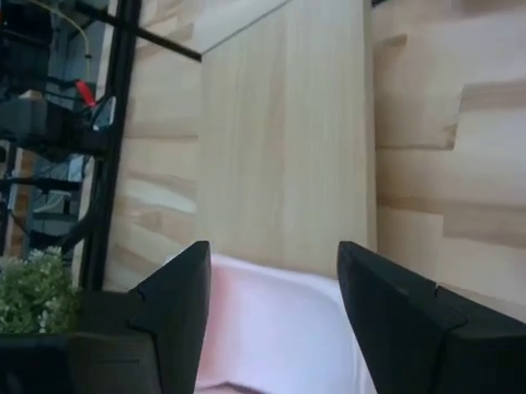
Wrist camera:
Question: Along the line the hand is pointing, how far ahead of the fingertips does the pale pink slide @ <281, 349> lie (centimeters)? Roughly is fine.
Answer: 8 centimeters

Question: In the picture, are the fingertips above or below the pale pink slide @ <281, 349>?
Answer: above

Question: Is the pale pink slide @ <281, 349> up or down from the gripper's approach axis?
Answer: down

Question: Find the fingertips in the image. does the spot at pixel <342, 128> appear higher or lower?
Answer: higher

